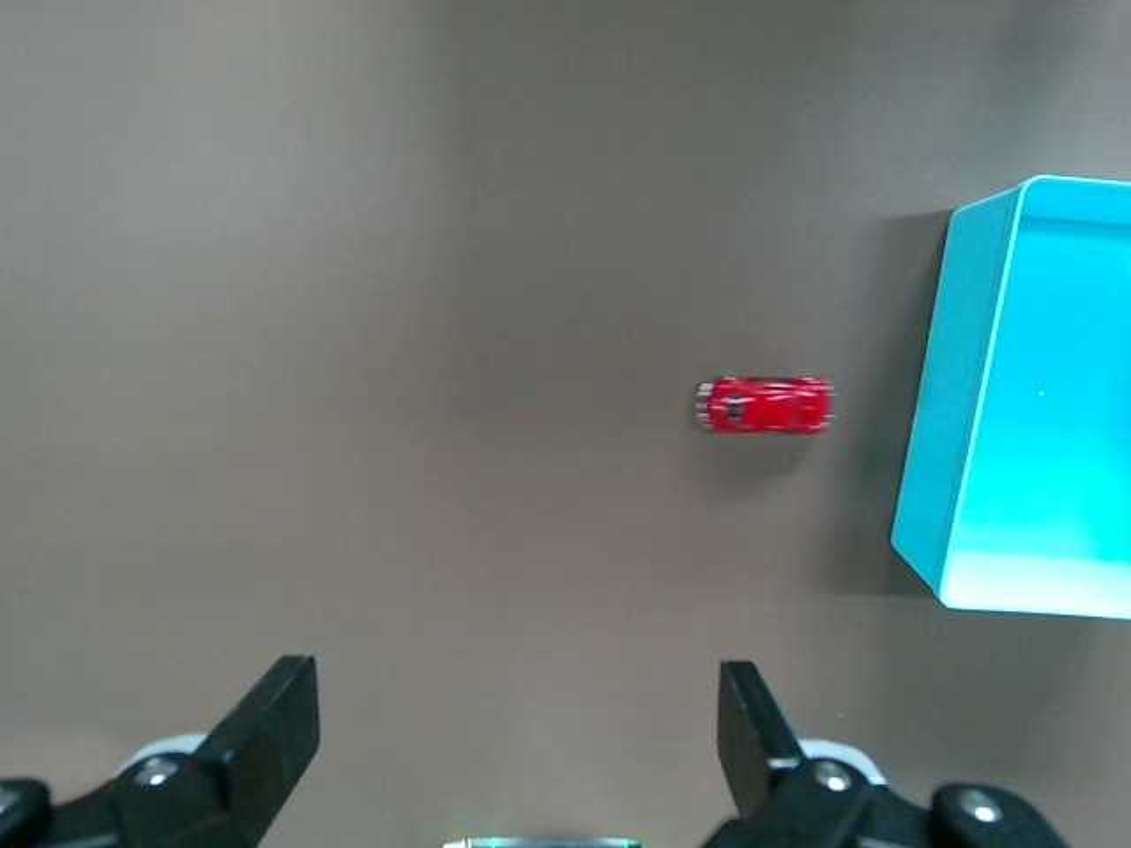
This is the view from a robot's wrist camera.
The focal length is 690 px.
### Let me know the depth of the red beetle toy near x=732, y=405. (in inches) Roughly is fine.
Looks like 22 in.

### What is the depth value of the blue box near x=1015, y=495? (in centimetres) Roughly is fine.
Estimated at 62 cm.

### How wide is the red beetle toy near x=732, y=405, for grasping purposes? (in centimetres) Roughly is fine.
roughly 5 cm

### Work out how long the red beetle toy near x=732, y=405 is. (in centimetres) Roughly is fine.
around 11 cm

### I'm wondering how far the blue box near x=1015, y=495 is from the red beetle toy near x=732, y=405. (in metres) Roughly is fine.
Straight line: 0.29 m.

